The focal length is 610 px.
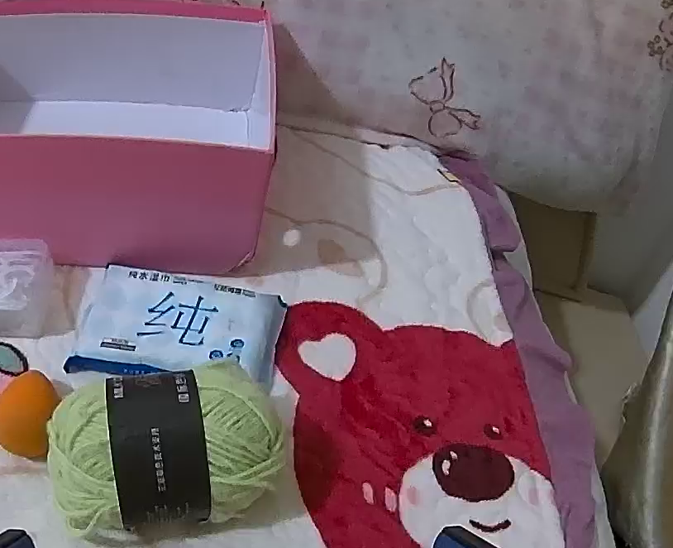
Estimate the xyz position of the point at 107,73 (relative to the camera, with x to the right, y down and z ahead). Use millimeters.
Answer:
(-190, -183, 495)

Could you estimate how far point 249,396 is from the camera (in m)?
0.28

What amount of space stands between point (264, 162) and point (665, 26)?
426 millimetres

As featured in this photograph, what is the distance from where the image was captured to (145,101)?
1.719ft

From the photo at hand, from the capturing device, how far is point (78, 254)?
385 mm

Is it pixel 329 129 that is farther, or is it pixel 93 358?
pixel 329 129

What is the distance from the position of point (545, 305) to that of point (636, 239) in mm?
183

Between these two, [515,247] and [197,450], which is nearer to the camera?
[197,450]

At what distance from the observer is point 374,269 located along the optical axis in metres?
0.45

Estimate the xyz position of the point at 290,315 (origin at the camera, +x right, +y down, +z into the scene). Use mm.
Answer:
(-30, 28, 406)

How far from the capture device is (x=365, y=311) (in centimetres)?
41.7

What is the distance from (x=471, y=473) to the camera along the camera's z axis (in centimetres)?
34.7

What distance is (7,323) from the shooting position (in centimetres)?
34.1

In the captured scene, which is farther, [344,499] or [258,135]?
[258,135]

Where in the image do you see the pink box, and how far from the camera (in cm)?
(55, 185), 33.9 cm

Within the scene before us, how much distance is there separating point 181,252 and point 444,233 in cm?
20.7

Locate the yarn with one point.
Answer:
(164, 458)

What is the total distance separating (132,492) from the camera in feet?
0.82

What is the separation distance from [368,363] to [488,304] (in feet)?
0.38
